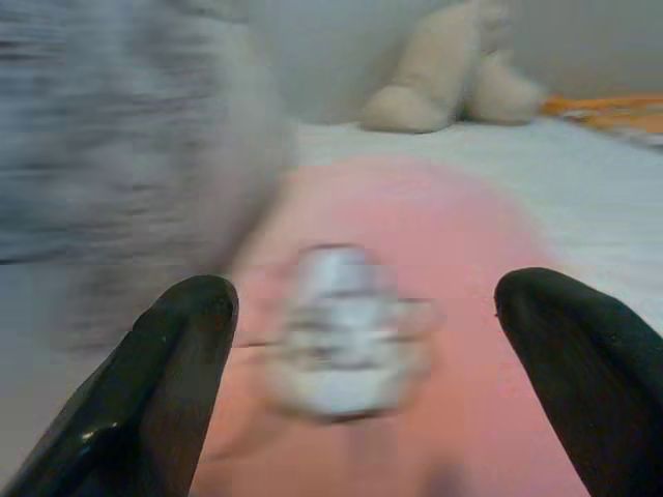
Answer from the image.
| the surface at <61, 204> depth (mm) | 172 |
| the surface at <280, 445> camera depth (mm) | 152 |
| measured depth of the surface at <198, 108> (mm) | 323 |
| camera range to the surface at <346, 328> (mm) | 184 |
